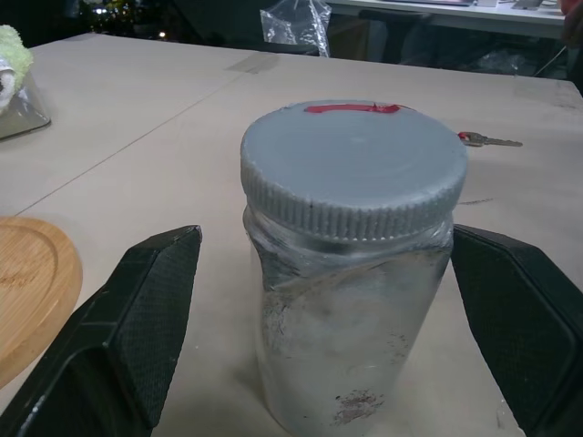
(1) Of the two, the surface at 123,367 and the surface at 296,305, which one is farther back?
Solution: The surface at 296,305.
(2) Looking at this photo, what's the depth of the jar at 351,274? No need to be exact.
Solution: 3in.
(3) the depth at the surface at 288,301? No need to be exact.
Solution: 3in.
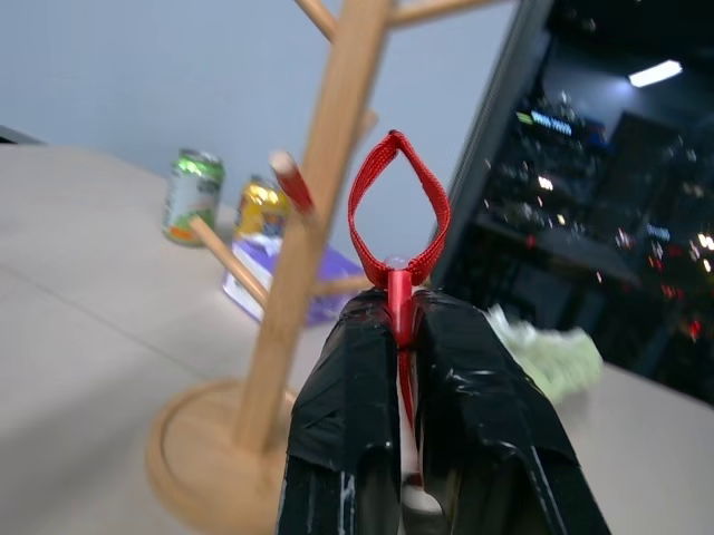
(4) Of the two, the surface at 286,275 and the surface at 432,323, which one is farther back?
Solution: The surface at 286,275.
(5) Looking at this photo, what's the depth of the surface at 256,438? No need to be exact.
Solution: 10in.
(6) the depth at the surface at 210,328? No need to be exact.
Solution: 15in.
